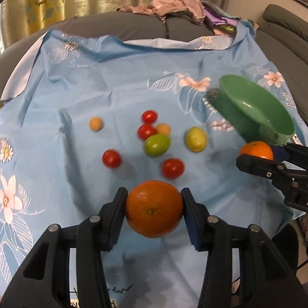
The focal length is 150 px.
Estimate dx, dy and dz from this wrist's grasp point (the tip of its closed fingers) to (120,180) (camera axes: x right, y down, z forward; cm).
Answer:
(-5.0, 0.2, 7.1)

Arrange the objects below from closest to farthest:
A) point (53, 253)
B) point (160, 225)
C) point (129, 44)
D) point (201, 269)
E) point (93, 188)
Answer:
point (53, 253) → point (160, 225) → point (201, 269) → point (93, 188) → point (129, 44)

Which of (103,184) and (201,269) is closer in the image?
(201,269)

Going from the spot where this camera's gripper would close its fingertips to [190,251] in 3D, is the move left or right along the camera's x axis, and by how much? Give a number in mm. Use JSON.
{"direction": "right", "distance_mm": 39}

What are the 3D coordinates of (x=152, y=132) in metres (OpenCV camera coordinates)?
(-0.001, -0.035, 0.232)

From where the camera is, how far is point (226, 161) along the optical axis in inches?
8.64

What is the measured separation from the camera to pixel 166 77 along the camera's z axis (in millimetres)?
313

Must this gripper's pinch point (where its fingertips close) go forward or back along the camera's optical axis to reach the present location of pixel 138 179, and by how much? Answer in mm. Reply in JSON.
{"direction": "forward", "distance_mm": 75}

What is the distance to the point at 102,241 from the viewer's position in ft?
0.203

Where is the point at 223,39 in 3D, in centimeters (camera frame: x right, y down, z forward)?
(33.3, -55.3, 47.4)

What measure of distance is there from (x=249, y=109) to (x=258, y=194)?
248mm

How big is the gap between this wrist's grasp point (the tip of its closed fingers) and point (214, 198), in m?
0.093

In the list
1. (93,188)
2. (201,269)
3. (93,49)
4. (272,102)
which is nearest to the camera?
(201,269)

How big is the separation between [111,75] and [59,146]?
25.8 centimetres

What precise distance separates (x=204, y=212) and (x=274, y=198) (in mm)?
209

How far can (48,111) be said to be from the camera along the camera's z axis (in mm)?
225

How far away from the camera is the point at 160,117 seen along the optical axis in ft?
0.916

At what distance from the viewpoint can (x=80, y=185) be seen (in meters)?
0.181

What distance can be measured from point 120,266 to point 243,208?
0.603 feet

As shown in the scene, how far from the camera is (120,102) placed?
11.18 inches

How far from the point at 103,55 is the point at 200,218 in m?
0.548

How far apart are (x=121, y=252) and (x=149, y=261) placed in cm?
3.1

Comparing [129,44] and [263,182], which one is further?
[129,44]

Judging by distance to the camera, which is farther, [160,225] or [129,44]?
[129,44]

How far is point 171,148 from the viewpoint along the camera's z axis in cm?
23.9

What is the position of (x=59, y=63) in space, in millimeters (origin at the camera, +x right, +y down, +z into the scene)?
(-318, -306, 338)

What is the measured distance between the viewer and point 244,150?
0.135 meters
